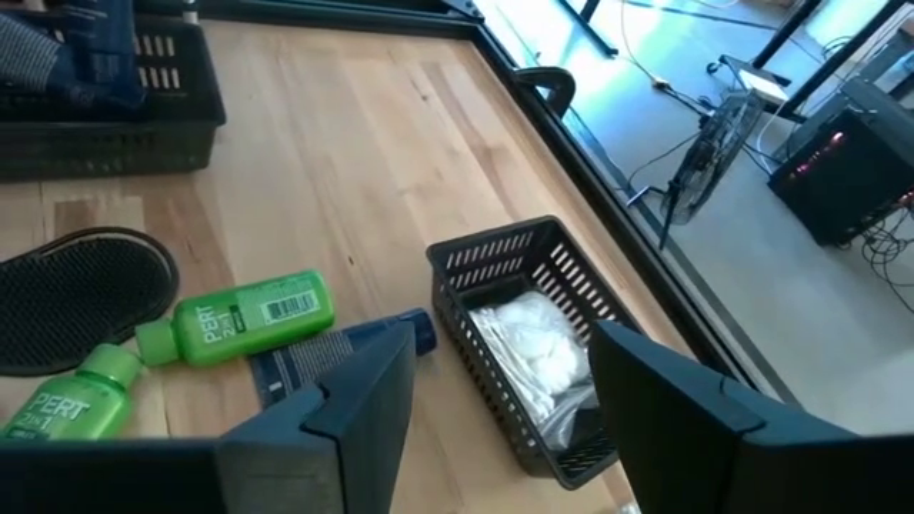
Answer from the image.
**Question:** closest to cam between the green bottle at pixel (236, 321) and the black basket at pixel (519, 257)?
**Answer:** Looks like the green bottle.

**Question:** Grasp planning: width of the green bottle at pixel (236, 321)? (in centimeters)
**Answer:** Maybe 3.6 cm.

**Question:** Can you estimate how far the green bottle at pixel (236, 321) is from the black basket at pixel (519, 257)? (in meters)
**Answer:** They're about 0.192 m apart.

